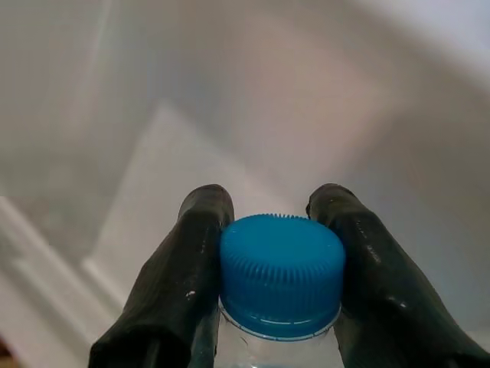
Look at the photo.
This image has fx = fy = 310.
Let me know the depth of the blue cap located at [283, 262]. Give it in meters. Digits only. 0.063
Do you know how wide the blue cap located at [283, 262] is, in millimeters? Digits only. 25
